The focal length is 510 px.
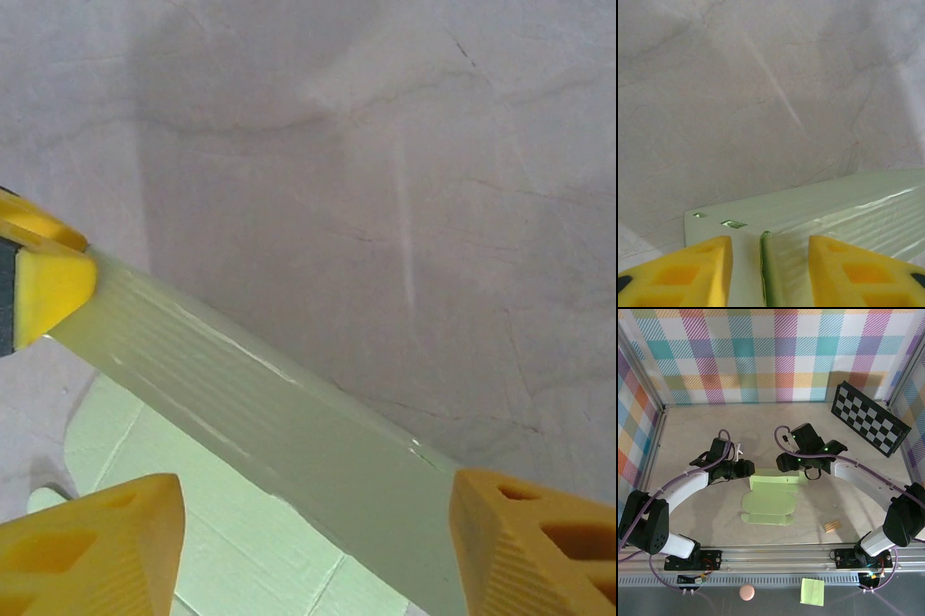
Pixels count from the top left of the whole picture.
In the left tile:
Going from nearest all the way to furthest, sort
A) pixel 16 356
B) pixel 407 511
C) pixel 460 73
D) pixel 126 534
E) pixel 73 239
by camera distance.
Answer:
pixel 126 534 < pixel 407 511 < pixel 73 239 < pixel 460 73 < pixel 16 356

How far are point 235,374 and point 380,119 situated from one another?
177 millimetres

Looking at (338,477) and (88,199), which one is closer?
(338,477)

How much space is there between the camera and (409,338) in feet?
0.845

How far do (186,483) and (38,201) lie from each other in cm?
21.2

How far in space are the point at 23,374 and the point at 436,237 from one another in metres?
0.268

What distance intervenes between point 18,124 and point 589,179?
36.3 cm

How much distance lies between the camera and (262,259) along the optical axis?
0.286 metres

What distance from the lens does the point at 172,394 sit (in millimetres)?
174

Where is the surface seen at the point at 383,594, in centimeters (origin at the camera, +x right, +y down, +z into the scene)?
(3.7, 14.0, 24.4)

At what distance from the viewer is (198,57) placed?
0.317 m

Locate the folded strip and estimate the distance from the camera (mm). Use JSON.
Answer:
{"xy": [287, 430], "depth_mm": 163}

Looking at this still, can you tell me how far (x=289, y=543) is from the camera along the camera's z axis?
10.22 inches

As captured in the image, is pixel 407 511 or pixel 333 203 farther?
pixel 333 203

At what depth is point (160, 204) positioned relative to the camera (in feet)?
1.016

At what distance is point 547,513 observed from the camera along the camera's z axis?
0.234 feet

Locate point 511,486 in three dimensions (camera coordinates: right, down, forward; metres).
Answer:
(0.033, 0.029, 0.082)

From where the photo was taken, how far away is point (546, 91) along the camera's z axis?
0.256 metres
